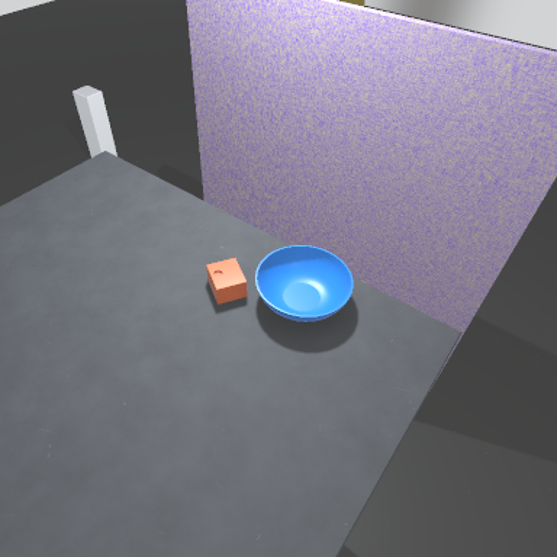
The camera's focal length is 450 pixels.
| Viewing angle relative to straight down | 43° |
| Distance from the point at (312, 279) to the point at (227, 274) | 16.1 cm |
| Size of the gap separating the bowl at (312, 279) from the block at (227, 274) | 1.7 cm |
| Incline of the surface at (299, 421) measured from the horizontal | 0° |
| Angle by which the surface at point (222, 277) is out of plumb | 86° |
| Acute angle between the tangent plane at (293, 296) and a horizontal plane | 0° |
